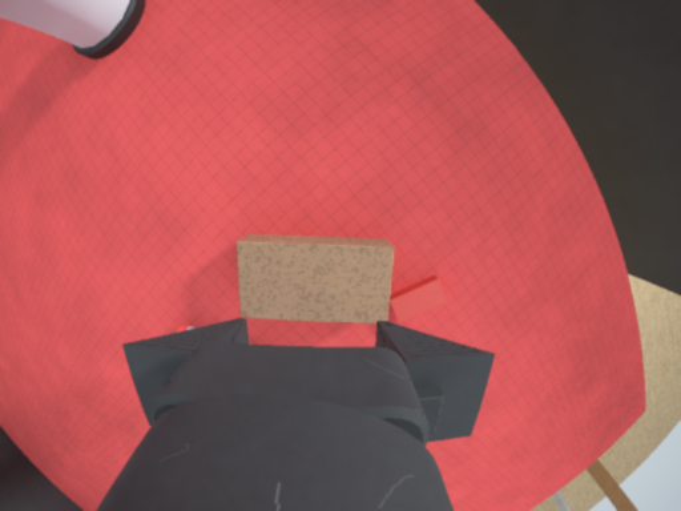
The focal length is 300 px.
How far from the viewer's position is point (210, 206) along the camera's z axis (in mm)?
229

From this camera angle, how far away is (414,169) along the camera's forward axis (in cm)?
22.5

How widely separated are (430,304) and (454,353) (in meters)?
0.154

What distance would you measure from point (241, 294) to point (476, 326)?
0.206 m

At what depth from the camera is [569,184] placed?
0.227 meters

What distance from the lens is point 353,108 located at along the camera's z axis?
214 millimetres

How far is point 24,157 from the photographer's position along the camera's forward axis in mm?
207

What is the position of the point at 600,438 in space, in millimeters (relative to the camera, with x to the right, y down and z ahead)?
(445, 313, 317)

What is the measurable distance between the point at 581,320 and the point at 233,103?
40.6 centimetres

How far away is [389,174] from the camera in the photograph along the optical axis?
0.226 meters

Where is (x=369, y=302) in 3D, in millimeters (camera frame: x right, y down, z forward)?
(20, 33, 213)

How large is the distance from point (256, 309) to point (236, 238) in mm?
61

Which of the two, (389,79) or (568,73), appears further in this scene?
(568,73)

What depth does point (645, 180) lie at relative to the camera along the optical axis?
372mm

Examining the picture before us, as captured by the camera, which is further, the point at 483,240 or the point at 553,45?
the point at 553,45

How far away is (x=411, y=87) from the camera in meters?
0.210

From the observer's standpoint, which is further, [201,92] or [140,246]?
[140,246]

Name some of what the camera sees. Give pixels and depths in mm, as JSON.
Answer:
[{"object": "block", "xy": [416, 298], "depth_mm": 237}, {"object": "box", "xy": [314, 278], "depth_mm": 209}]
